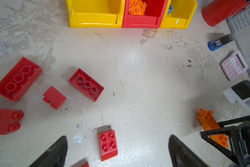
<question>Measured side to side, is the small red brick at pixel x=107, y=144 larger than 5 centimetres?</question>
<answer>Nope</answer>
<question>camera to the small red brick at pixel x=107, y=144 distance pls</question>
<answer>Looks like 20.7 centimetres.</answer>
